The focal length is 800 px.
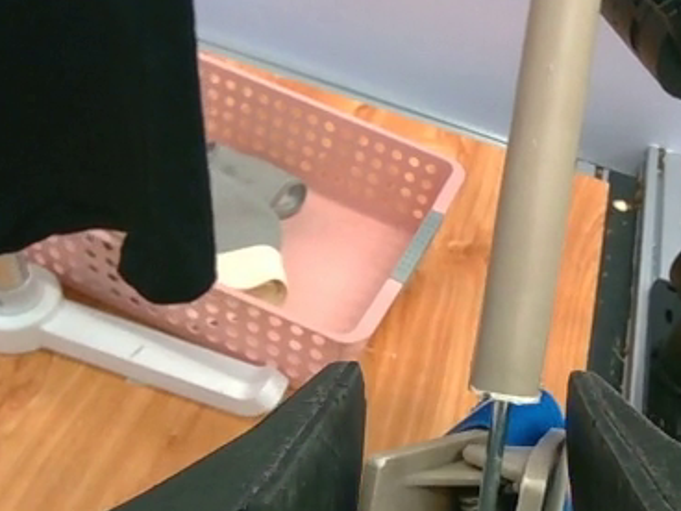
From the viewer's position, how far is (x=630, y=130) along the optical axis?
0.830 meters

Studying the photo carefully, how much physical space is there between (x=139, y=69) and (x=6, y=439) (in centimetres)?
36.0

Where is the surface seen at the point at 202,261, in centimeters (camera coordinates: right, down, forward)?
(-4.3, 0.2, 27.0)

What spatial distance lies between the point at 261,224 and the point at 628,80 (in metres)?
0.427

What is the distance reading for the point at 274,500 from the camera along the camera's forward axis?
85 millimetres

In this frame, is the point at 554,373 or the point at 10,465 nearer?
the point at 10,465

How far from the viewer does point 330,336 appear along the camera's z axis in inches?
19.42

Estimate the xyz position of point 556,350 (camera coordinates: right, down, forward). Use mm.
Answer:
(170, 75, 610)

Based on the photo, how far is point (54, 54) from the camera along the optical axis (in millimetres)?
244

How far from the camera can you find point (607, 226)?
0.742 m

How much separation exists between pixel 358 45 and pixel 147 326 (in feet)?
1.460

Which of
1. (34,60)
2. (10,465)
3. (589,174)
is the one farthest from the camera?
(589,174)

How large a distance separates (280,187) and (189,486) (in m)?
0.575

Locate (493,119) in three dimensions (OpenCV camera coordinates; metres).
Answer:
(0.171, -0.151, 0.879)

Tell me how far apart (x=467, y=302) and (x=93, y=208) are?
40.3cm

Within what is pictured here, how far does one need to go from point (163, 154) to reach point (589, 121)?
27.02 inches

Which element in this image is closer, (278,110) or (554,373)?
(554,373)

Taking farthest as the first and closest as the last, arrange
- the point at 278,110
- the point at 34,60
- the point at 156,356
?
1. the point at 278,110
2. the point at 156,356
3. the point at 34,60

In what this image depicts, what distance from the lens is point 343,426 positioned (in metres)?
0.119

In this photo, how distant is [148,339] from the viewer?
550 millimetres

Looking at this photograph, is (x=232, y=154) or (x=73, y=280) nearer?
(x=73, y=280)

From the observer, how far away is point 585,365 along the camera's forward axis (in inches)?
24.11

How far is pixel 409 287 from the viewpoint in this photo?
64.0 cm
